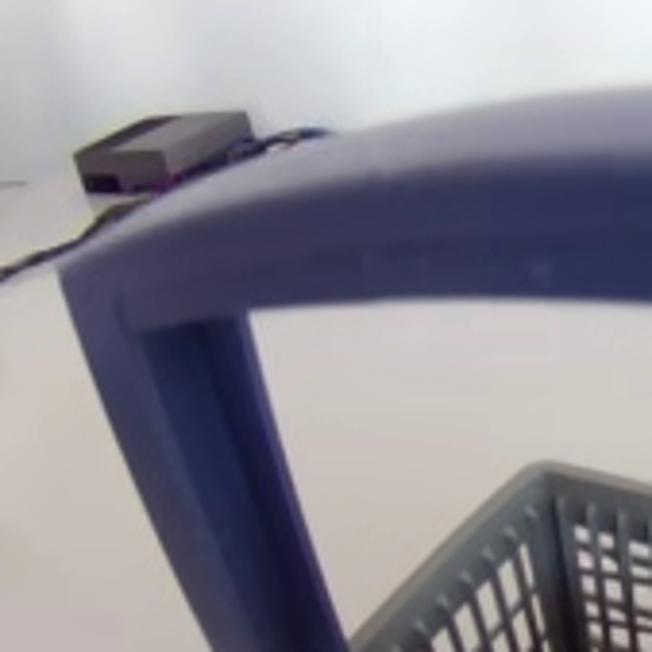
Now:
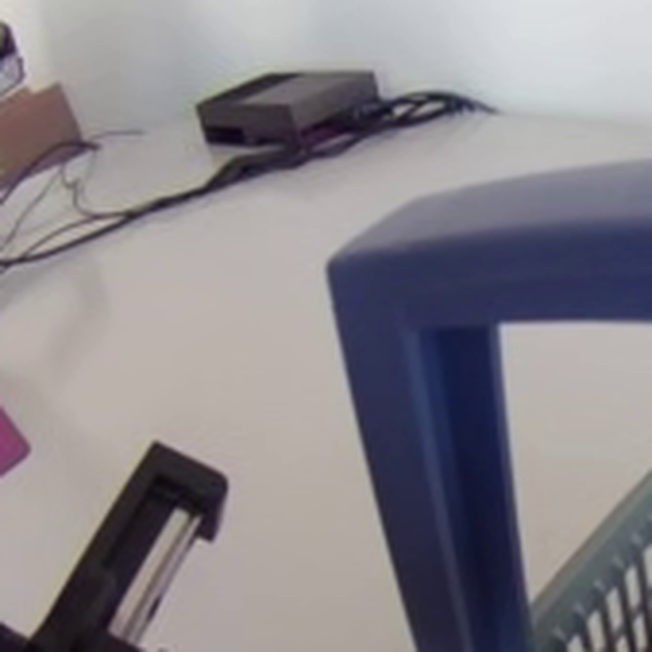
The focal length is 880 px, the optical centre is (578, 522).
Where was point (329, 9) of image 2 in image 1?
[204, 50]
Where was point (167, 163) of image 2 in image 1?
[48, 215]
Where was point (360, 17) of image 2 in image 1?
[236, 57]
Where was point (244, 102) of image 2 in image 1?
[120, 149]
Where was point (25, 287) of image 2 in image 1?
out of view
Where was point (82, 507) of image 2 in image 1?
out of view
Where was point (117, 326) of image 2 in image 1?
out of view
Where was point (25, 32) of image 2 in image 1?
out of view
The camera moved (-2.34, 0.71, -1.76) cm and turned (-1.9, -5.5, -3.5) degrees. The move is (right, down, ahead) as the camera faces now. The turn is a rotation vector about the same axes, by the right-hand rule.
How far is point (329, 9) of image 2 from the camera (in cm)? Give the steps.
In image 1: (204, 50)
Lens distortion: too large to triangulate
Depth ≈ 89.6 cm
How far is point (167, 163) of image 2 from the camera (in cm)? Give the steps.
In image 1: (48, 215)
Lens distortion: too large to triangulate
Depth ≈ 93.6 cm
